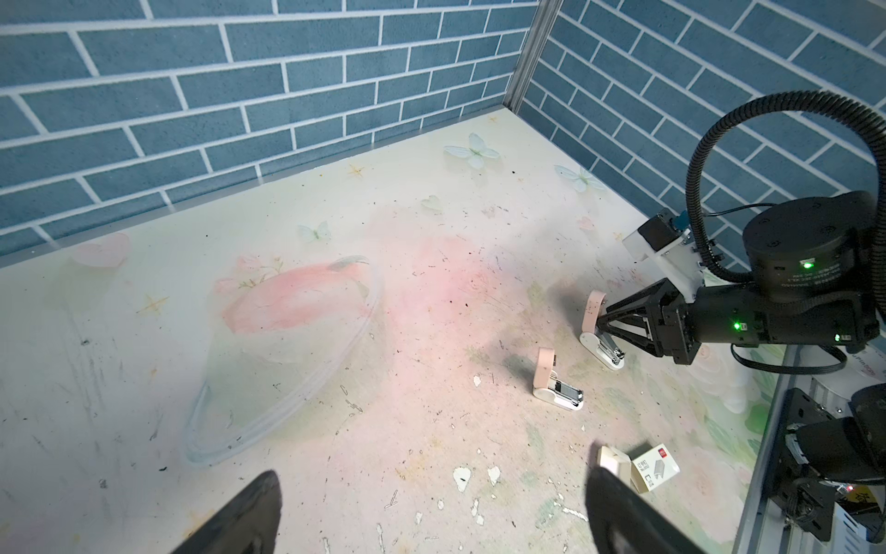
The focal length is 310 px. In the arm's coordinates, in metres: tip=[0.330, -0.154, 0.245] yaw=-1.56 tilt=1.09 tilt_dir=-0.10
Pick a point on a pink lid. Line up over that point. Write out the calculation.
Pink lid: at (593, 307)
Going straight down, the gripper lands at: (373, 518)
Error right in the picture ≈ 0.266 m
Error up in the picture ≈ 0.218 m
Picture right, in the arm's axes = (cos(yaw), sin(yaw)) = (cos(-1.56), sin(-1.56)) = (0.011, -1.000)
Picture up, in the arm's axes = (-sin(yaw), cos(yaw)) = (1.000, 0.011)
Move = error right × picture right + error up × picture up = 0.266 × (0.011, -1.000) + 0.218 × (1.000, 0.011) = (0.221, -0.264) m
New position = tip + move = (0.330, -0.154) + (0.221, -0.264) = (0.551, -0.418) m
Length of the move = √(0.221² + (-0.264)²) = 0.344 m
Lined up before the move (within 0.02 m)? 0.344 ≥ 0.02, so no
